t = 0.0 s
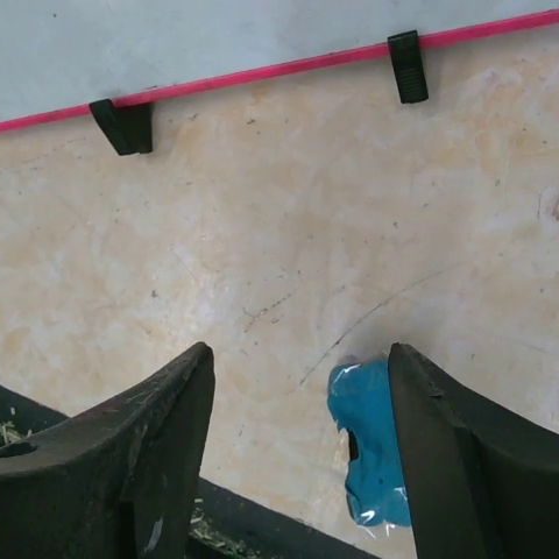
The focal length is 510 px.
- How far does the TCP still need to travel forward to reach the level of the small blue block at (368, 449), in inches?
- 0.3 inches.
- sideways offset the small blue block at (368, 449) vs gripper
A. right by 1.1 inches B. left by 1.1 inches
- A
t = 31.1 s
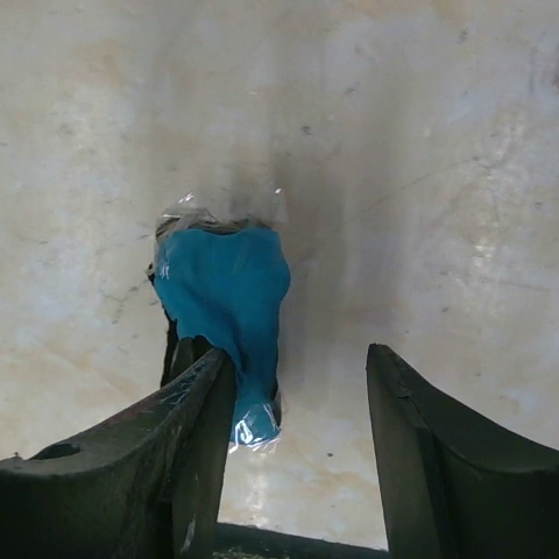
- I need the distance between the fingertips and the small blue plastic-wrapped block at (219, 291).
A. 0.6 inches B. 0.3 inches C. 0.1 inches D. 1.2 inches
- D
